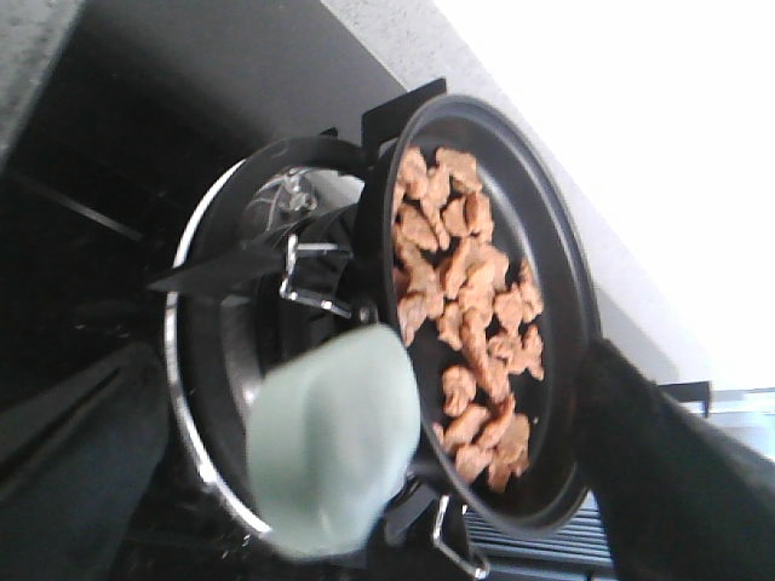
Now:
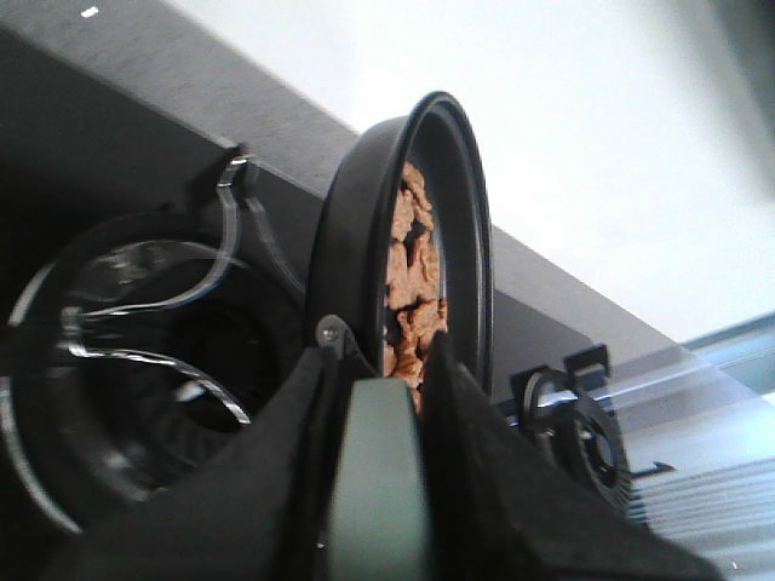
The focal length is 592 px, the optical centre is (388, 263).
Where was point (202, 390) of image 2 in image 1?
hidden
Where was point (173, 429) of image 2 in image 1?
hidden
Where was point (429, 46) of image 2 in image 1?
[630, 17]
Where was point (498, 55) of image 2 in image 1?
[702, 43]
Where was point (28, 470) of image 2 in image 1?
[188, 399]
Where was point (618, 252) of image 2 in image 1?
[730, 284]
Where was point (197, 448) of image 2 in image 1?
hidden
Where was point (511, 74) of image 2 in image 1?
[707, 68]
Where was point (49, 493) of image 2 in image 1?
[205, 429]
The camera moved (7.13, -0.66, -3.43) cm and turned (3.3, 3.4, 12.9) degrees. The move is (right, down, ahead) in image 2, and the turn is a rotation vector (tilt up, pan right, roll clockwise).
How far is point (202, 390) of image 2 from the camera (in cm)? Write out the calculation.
Match in image 1: hidden, so can't triangulate
Depth ≈ 27.4 cm
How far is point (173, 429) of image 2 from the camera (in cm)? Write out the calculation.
Match in image 1: hidden, so can't triangulate
Depth ≈ 25.1 cm
